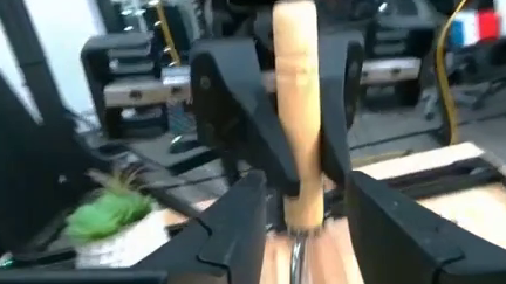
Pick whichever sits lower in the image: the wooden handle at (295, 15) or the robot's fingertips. the robot's fingertips
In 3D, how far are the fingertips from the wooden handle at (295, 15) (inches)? 2.6 in
